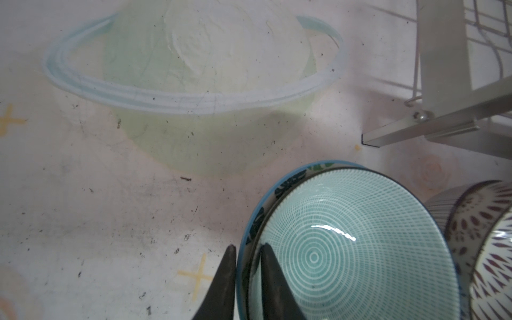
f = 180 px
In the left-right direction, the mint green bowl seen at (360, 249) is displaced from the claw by 8 cm right.
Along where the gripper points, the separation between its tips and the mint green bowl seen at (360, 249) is 2 cm.
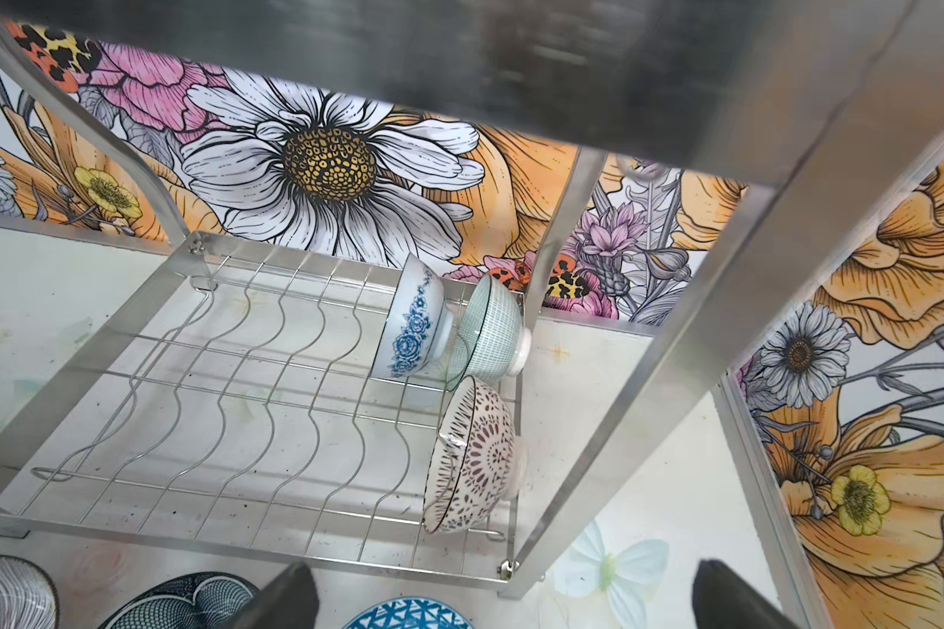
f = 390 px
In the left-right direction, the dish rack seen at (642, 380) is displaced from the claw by 4 cm right.
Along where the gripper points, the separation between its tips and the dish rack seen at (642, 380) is 4 cm.
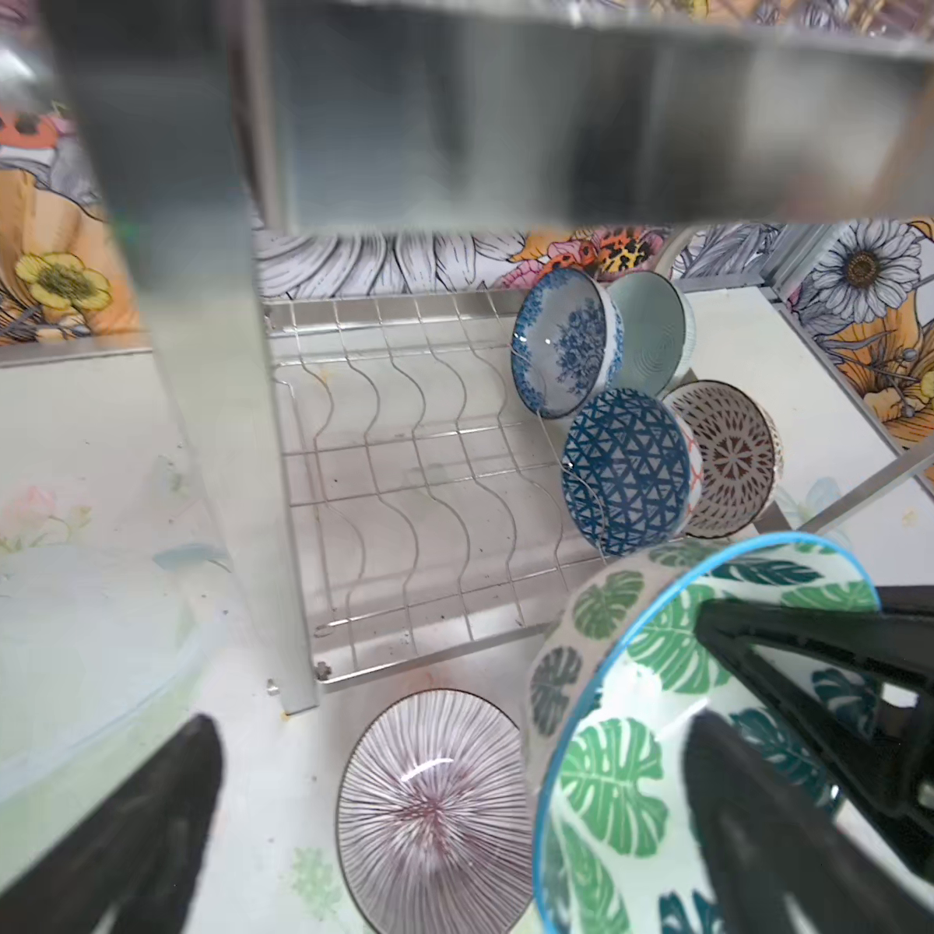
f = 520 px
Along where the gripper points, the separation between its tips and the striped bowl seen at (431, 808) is 13 cm.
